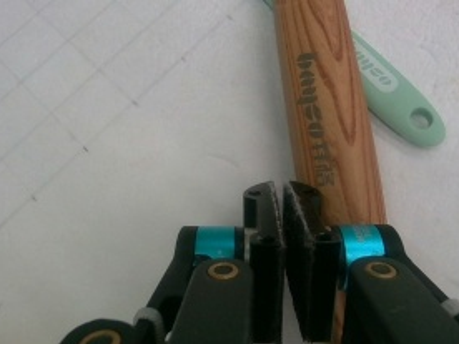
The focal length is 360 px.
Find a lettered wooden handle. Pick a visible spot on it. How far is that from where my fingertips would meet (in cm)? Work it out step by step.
Where the fingertips would meet: pixel (270, 219), depth ≈ 11.2 cm
Lettered wooden handle: pixel (325, 102), depth ≈ 10.1 cm
Ahead = object depth - fingertip depth = 10.1 - 11.2 = -1.1 cm
Right of the fingertips ≈ 1.5 cm
Down from the fingertips ≈ -3.4 cm
Total distance = sqrt(ahead^2 + right^2 + down^2) = sqrt((-1.1)^2 + 1.5^2 + (-3.4)^2) = 3.9 cm
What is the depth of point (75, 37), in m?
0.14
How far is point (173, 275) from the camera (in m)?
0.08
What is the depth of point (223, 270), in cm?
7.1
